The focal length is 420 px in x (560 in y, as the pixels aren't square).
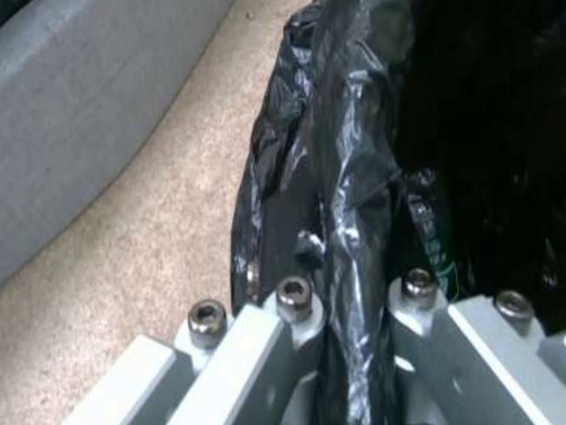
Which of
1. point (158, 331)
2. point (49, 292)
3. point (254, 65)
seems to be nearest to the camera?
point (158, 331)

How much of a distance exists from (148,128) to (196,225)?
140 mm

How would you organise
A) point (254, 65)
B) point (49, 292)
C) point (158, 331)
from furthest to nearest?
point (254, 65) > point (49, 292) > point (158, 331)

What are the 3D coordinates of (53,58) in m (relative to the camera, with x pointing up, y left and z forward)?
(0.114, 0.227, 0.404)

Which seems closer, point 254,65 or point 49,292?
point 49,292

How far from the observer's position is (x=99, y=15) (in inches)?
16.80

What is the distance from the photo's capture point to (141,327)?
0.449 m

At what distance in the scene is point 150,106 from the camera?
1.784 feet

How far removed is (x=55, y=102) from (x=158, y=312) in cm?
19.7

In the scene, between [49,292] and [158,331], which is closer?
[158,331]

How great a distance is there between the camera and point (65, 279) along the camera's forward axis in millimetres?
490

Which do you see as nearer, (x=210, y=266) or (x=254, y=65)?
(x=210, y=266)

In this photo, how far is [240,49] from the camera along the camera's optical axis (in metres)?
0.607

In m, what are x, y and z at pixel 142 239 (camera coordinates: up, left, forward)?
(-0.025, 0.166, 0.496)

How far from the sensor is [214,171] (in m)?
0.521

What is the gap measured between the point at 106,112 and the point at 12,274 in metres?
0.188

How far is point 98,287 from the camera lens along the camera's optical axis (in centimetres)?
47.8

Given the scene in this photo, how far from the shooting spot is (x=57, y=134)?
0.445 m

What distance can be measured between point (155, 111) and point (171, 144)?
1.59 inches

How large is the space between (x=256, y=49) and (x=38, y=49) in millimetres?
294

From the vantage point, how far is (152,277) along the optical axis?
47.2cm

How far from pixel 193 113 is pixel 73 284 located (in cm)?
22.2

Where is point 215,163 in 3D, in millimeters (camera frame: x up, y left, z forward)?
(45, 85, 526)
